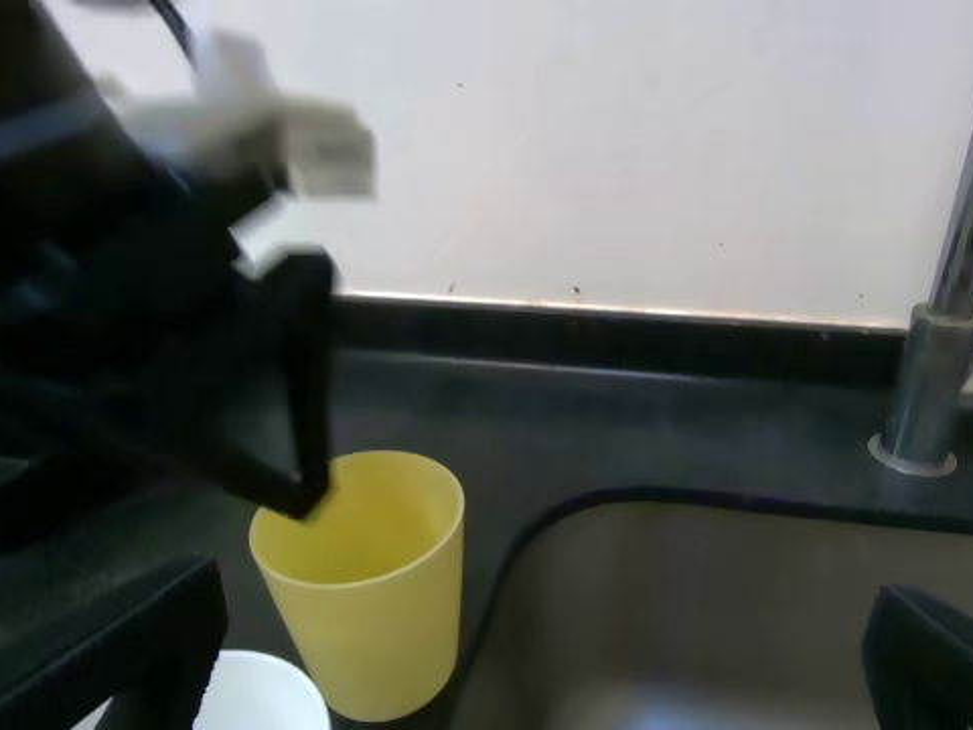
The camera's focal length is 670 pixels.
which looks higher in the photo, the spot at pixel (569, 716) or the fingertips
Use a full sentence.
In the photo, the fingertips appear higher than the spot at pixel (569, 716).
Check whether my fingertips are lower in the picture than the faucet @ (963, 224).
Yes.
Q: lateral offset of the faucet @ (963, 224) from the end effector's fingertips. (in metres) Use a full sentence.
To line the gripper up with the faucet @ (963, 224), it needs to move 0.204 metres right.
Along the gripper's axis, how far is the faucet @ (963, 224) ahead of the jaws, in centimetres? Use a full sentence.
Along the gripper's pointing direction, the faucet @ (963, 224) lies ahead of the fingertips by 25.9 centimetres.
